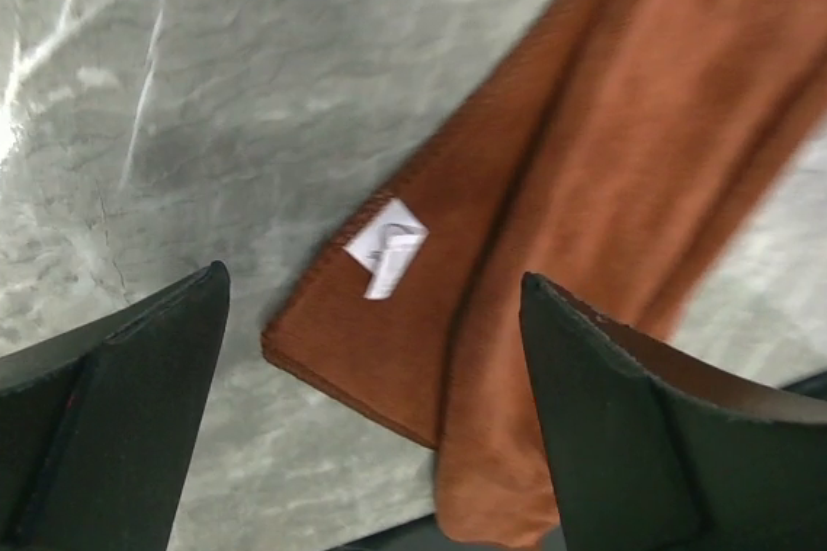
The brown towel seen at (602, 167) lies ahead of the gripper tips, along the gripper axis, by 3 inches.
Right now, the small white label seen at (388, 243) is 2 inches from the gripper tips.
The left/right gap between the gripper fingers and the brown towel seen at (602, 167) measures 4 inches to the right.
